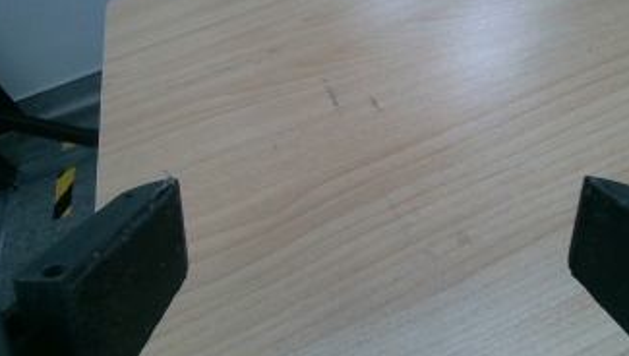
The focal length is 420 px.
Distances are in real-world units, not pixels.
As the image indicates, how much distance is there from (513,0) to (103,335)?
31.3 centimetres

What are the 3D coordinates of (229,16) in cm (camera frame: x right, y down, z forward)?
(-7.1, -13.6, 35.2)

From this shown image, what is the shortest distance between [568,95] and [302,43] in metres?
0.175

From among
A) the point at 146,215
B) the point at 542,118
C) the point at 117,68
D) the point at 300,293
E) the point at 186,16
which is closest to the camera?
the point at 146,215

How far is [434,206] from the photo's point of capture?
193mm

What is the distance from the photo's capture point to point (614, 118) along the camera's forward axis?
20.2cm

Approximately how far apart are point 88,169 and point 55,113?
0.389 metres

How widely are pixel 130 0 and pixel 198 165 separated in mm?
263

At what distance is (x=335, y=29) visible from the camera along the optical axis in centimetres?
30.5

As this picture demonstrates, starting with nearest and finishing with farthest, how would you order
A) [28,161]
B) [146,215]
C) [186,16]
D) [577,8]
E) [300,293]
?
[146,215], [300,293], [577,8], [186,16], [28,161]

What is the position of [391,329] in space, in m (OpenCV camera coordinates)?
(0.030, 0.059, 0.162)

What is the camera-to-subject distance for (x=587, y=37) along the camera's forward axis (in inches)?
9.59

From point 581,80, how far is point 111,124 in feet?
0.954

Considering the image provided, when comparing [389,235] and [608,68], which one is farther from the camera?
[608,68]

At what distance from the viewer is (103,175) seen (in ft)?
0.836

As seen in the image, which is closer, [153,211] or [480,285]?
[153,211]

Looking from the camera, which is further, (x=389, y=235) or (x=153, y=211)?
(x=389, y=235)

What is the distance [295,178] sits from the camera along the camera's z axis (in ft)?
0.728

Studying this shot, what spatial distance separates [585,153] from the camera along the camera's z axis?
0.632ft

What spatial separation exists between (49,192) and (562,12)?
1.251m

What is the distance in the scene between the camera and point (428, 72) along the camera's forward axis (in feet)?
0.830

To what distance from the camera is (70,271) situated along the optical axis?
0.063 metres

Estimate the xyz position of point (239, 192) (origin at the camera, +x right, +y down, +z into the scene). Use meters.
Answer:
(-0.040, 0.008, 0.224)
